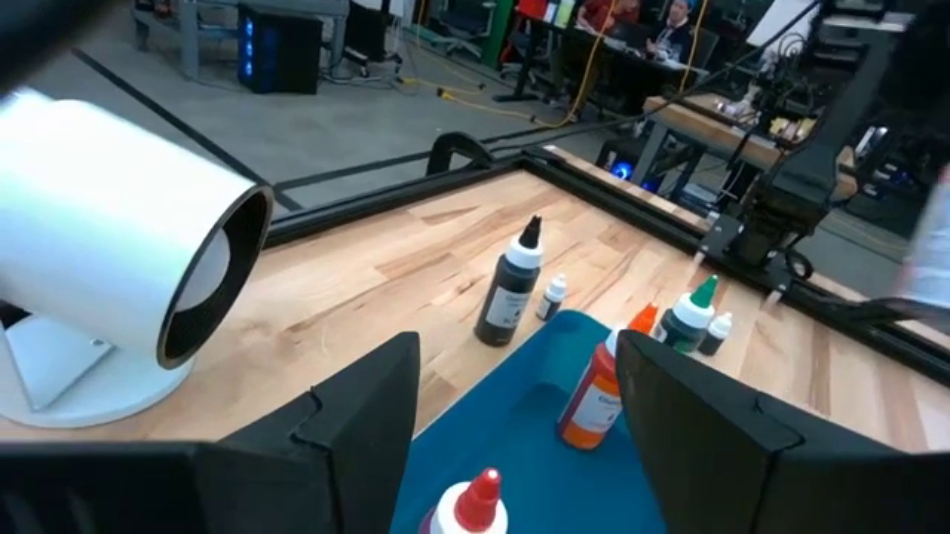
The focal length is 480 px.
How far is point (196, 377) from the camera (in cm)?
30.9
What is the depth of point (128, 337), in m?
0.217
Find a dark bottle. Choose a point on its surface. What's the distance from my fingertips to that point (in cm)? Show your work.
Where the fingertips would meet: pixel (522, 355), depth: about 11.0 cm
Dark bottle: pixel (520, 261), depth: about 37.1 cm
Forward = object depth - fingertip depth = 37.1 - 11.0 = 26.1 cm
Right of the fingertips: about 2.2 cm
Down from the fingertips: about -2.6 cm
Straight-line distance = sqrt(forward^2 + right^2 + down^2) = sqrt(26.1^2 + 2.2^2 + (-2.6)^2) = 26.3 cm
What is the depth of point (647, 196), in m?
0.852
